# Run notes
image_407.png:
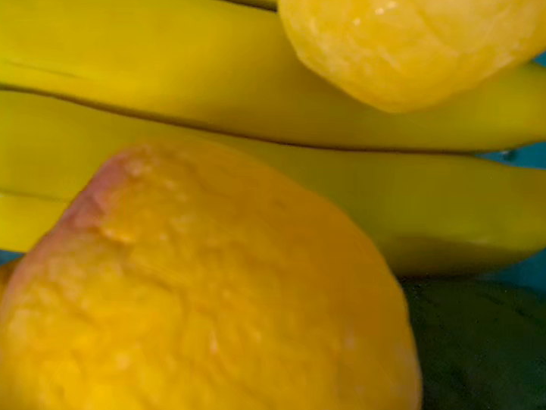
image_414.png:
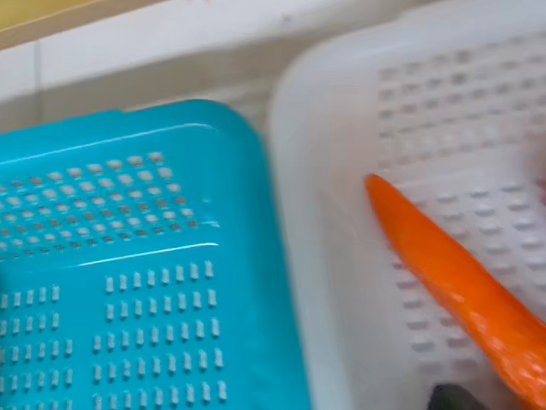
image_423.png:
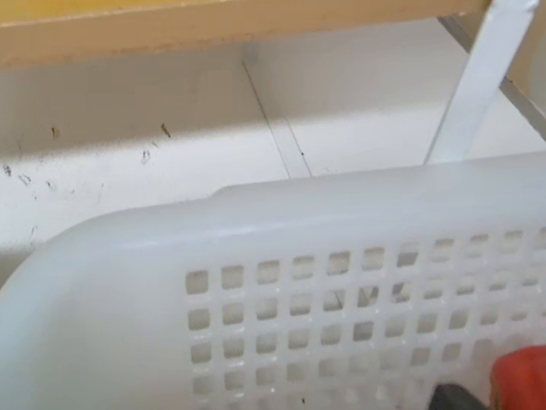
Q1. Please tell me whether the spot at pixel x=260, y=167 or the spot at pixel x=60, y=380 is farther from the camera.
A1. spot at pixel x=260, y=167

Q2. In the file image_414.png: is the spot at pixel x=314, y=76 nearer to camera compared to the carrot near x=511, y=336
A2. yes

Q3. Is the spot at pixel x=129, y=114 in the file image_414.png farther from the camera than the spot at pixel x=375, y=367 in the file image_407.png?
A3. yes

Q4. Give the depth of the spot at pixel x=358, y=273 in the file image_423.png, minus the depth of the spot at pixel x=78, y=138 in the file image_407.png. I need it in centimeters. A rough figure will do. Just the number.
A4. 6

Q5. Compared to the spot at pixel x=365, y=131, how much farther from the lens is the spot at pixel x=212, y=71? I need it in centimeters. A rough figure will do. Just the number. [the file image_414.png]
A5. 8

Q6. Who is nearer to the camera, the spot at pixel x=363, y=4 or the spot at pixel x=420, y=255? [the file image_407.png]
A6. spot at pixel x=363, y=4

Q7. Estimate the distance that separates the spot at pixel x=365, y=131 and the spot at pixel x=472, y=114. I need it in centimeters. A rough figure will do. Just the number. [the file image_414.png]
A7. 5

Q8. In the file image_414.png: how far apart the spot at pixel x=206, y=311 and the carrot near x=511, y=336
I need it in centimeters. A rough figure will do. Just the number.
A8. 15

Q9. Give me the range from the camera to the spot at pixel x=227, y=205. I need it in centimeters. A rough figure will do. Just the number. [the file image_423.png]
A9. 15

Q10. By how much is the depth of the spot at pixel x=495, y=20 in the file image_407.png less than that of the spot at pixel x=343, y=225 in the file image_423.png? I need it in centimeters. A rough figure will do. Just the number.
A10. 7

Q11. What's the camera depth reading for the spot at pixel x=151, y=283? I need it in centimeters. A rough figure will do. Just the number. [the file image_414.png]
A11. 30

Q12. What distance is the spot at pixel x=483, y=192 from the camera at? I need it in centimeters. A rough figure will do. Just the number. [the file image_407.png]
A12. 13

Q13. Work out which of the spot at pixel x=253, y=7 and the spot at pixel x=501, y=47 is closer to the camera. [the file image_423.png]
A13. spot at pixel x=253, y=7

